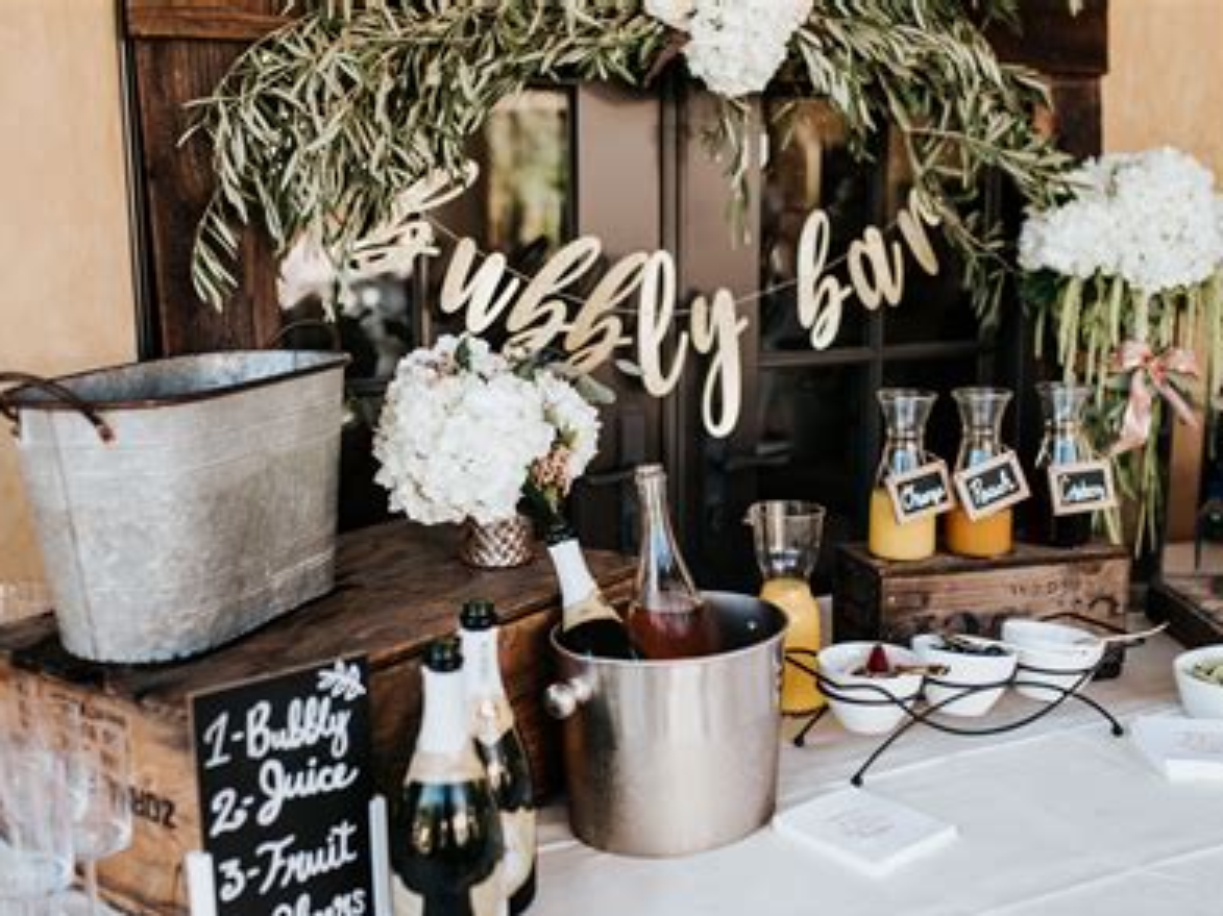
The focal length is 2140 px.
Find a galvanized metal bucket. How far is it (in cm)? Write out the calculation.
Pixel: (179, 495)
Edges: (42, 551), (342, 426)
Apparent size = sqrt((342 - 42)^2 + (551 - 426)^2) = 325 px
Physical size: about 30.5 cm
Depth = focal length * physical size / apparent size = 2140 * 30.5 / 325 = 200.8 cm
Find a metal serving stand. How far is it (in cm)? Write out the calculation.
Pixel: (961, 692)
Edges: (808, 717), (1158, 629)
Apparent size = sqrt((1158 - 808)^2 + (717 - 629)^2) = 361 px
Physical size: about 41.3 cm
Depth = focal length * physical size / apparent size = 2140 * 41.3 / 361 = 244.8 cm
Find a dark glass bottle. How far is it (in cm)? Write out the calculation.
Pixel: (502, 751)
Edges: (473, 601), (527, 908)
Apparent size = sqrt((527 - 473)^2 + (908 - 601)^2) = 312 px
Physical size: about 28.9 cm
Depth = focal length * physical size / apparent size = 2140 * 28.9 / 312 = 198.2 cm
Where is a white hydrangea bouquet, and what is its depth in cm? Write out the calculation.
Pixel: (1136, 298)
Edges: (1136, 154), (1136, 548)
Apparent size = 548 - 154 = 394 px
Physical size: about 49.3 cm
Depth = focal length * physical size / apparent size = 2140 * 49.3 / 394 = 267.8 cm
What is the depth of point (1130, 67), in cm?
315.7
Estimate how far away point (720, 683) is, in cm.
204.9
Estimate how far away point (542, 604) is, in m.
2.219
